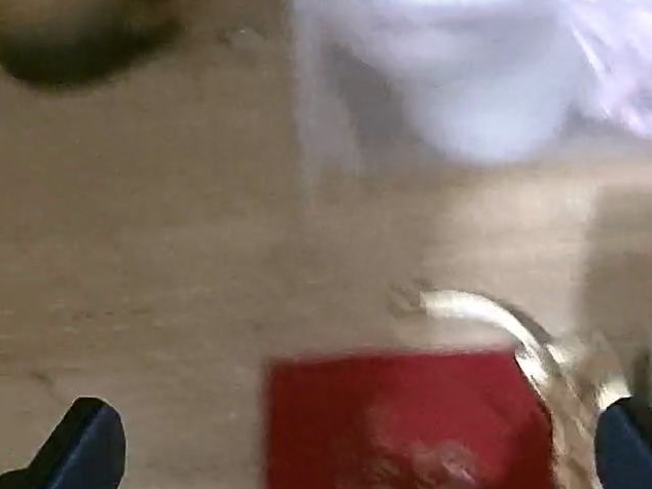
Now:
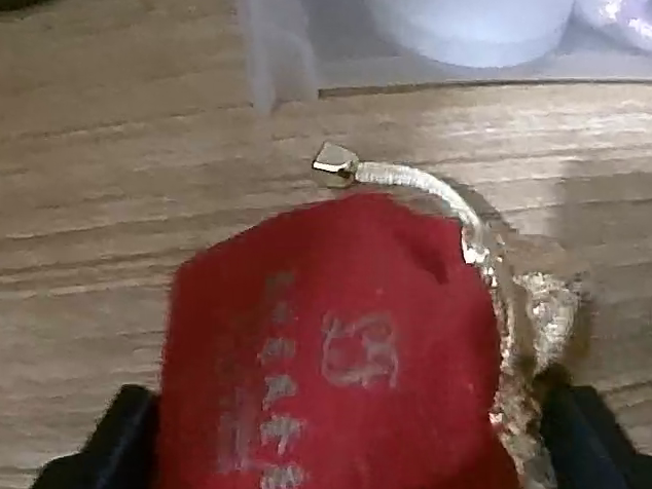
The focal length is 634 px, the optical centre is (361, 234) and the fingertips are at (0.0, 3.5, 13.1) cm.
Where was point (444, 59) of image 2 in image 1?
[464, 154]
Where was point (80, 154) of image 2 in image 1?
[150, 231]
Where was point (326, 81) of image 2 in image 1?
[367, 176]
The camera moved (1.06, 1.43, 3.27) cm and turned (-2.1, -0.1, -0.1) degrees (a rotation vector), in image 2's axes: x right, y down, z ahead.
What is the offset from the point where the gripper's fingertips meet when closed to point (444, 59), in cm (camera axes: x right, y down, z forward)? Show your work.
Match in image 1: (464, 154)
Lens distortion: too large to triangulate
Estimated depth ≈ 16.6 cm
Right of the camera ≈ 2.3 cm
Down from the camera ≈ -4.7 cm
Offset = (right, down, depth) - fingertips = (2.3, -4.7, 16.6) - (0.0, 3.5, 13.1) = (2.3, -8.2, 3.5) cm
Between the fingers? no
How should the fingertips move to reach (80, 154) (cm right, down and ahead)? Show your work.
Match in image 1: (150, 231)
Lens distortion: too large to triangulate
Estimated depth ≈ 16.1 cm
Right of the camera ≈ -7.7 cm
Down from the camera ≈ -2.2 cm
Offset = (right, down, depth) - fingertips = (-7.7, -2.2, 16.1) - (0.0, 3.5, 13.1) = (-7.7, -5.7, 3.0) cm
Between the fingers? no
